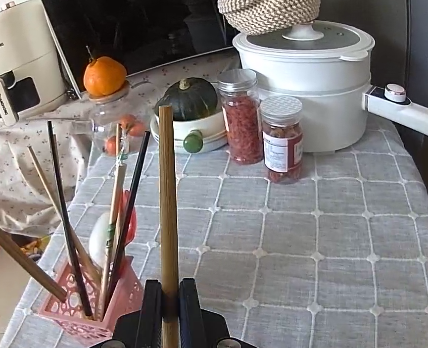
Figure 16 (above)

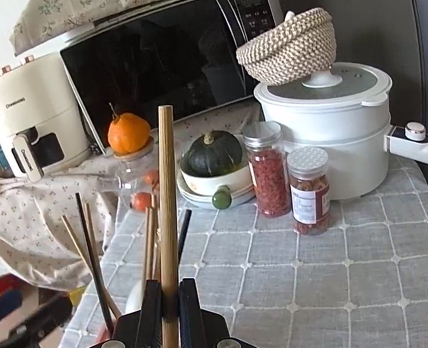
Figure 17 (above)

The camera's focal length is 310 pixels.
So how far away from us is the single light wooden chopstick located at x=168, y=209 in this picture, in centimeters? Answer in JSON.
{"result_cm": 12.0}
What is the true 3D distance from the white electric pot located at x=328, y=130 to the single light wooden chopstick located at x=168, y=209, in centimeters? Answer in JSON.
{"result_cm": 34.5}
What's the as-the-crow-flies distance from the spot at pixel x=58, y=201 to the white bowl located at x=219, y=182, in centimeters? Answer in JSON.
{"result_cm": 40.0}
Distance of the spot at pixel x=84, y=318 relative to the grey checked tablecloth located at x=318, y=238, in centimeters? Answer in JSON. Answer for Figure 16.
{"result_cm": 29.1}
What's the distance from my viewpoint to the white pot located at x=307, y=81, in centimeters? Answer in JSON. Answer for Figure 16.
{"result_cm": 40.0}
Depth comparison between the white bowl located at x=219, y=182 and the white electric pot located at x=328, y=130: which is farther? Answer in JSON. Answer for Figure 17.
{"result": "white bowl"}
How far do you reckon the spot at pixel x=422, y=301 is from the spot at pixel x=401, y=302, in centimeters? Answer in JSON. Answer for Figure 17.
{"result_cm": 3.0}
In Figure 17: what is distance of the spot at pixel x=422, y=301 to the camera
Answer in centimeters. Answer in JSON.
{"result_cm": 28.6}
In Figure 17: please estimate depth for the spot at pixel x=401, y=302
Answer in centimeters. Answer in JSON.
{"result_cm": 29.7}
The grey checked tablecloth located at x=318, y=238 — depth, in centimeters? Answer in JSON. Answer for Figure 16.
{"result_cm": 36.4}
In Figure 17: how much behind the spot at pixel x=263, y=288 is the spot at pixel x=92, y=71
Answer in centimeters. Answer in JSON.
{"result_cm": 17.3}
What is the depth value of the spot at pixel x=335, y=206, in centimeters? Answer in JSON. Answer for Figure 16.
{"result_cm": 39.9}
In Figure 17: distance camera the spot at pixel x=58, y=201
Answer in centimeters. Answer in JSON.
{"result_cm": 64.4}
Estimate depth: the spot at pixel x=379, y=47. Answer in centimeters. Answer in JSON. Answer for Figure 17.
{"result_cm": 54.2}
